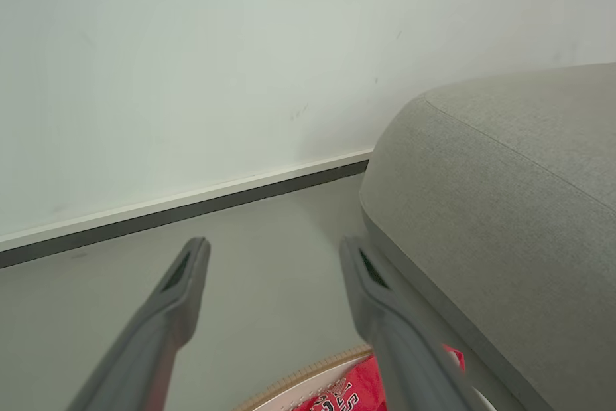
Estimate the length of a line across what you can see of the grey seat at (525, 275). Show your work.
Real span ≈ 48.0 cm
Edge pixels: (525, 74), (525, 406)
Apparent span = 406 - 74 = 332 px
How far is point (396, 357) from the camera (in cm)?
6.8
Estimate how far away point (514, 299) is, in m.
0.384
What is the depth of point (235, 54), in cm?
53.8
